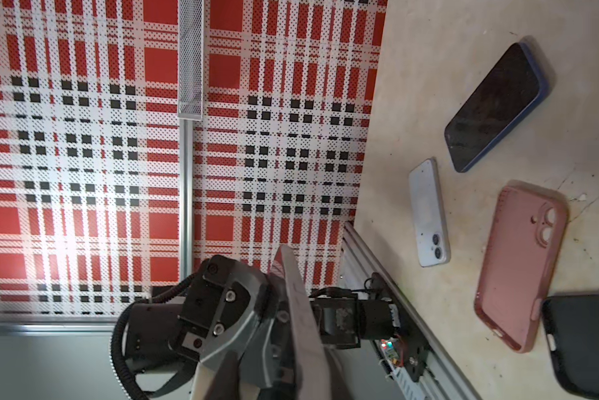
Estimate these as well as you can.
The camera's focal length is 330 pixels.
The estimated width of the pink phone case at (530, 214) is 8 centimetres.
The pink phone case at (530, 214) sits 33 centimetres from the camera.
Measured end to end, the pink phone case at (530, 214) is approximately 16 centimetres.
